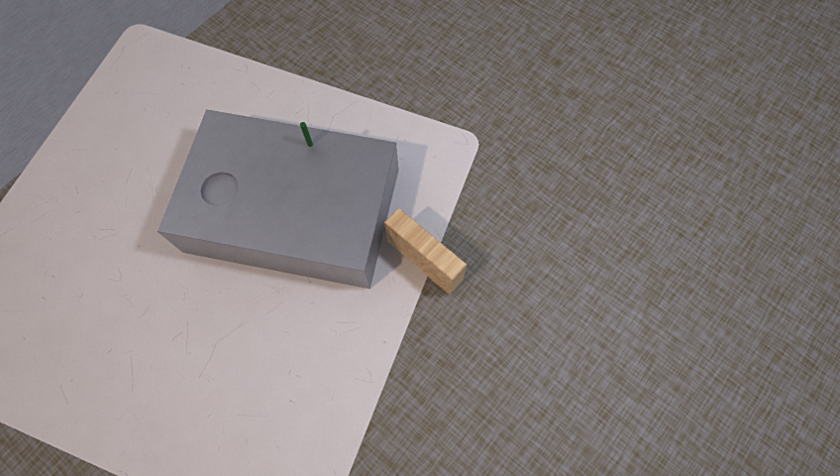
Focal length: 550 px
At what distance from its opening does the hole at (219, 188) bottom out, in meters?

0.004

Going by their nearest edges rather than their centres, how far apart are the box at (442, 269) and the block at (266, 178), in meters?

0.006

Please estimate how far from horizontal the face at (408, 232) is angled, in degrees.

1

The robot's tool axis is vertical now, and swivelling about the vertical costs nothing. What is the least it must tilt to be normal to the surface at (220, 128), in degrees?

0

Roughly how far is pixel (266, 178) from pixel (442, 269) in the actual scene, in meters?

0.172

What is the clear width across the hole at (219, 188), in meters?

0.032

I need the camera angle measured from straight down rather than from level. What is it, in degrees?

21

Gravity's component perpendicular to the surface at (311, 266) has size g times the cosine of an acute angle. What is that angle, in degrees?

90

